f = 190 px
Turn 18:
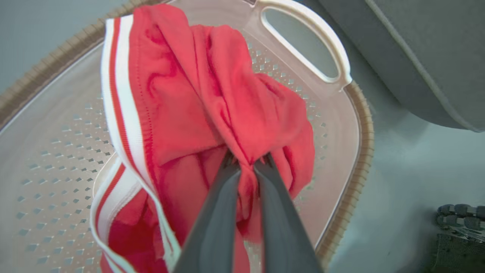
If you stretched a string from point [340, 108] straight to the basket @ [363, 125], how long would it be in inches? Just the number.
1.2
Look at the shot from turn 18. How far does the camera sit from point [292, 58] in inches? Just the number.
8.0
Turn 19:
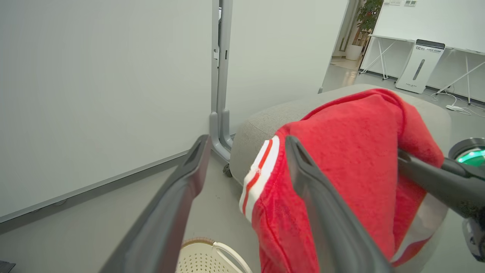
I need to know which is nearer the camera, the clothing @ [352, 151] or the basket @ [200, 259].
clothing
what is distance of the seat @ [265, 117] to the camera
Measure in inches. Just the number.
23.3
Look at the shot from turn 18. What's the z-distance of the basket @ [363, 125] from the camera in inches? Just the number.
7.0
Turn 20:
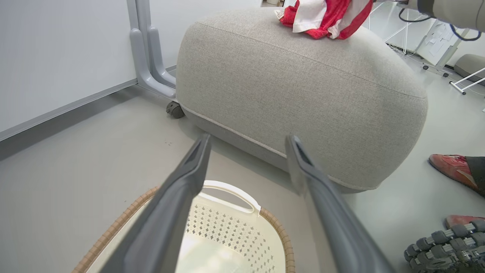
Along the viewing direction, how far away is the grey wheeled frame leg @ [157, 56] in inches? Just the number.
25.7
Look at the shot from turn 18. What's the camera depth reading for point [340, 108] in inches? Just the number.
7.8
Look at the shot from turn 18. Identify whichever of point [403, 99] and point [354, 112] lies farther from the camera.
point [403, 99]
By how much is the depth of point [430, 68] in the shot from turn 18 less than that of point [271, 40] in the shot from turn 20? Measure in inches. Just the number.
4.5
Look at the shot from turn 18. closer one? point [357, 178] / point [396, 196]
point [357, 178]
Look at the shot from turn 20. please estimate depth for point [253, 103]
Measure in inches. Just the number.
15.5
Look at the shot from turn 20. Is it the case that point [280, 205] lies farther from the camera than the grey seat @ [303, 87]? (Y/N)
Y
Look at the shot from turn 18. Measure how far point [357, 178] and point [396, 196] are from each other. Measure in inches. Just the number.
11.5
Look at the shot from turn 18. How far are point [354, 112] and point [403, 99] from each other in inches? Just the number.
8.8
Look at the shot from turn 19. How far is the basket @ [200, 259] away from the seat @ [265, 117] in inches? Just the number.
16.7
